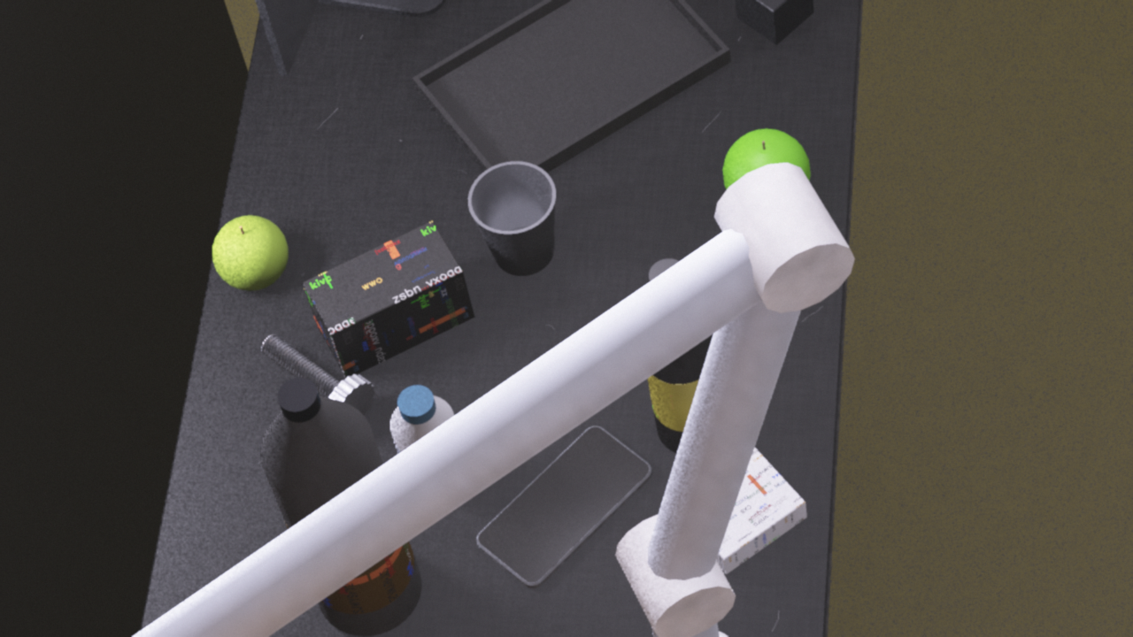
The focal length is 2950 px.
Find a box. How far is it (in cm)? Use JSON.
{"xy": [389, 299], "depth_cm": 251.3}
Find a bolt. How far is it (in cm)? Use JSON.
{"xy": [324, 380], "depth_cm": 252.4}
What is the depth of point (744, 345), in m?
1.949
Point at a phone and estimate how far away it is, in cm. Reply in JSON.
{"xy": [564, 506], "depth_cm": 245.9}
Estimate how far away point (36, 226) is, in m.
2.783
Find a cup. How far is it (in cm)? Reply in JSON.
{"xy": [516, 215], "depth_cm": 261.2}
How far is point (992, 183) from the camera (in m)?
3.632
